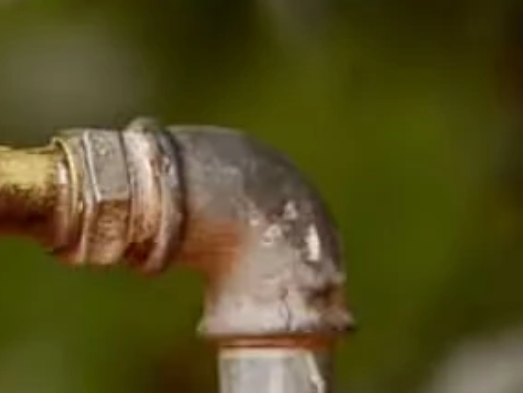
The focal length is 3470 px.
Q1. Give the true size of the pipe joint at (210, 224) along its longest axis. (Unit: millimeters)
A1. 70

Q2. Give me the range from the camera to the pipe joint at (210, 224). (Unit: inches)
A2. 28.1

